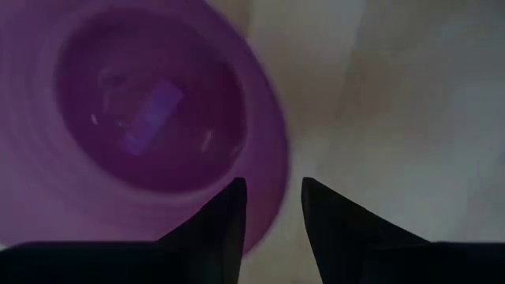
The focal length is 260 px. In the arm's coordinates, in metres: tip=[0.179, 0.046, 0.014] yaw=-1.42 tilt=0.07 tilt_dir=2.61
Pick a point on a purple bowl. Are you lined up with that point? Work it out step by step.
Purple bowl: pixel (150, 118)
Going straight down, the gripper lands at: (276, 166)
Offset right in the picture ~ -0.060 m
Offset up in the picture ~ 0.025 m
Picture right, in the arm's axes = (cos(yaw), sin(yaw)) = (cos(-1.42), sin(-1.42)) = (0.150, -0.989)
Picture up, in the arm's axes = (-sin(yaw), cos(yaw)) = (0.989, 0.150)
Move = offset right * picture right + offset up * picture up = -0.060 * (0.150, -0.989) + 0.025 * (0.989, 0.150) = (0.016, 0.063) m
New position = tip + move = (0.179, 0.046) + (0.016, 0.063) = (0.195, 0.109) m
Distance to move = sqrt(0.016**2 + 0.063**2) = 0.065 m
Lined up (within 0.02 m)? 0.065 >= 0.02, so no
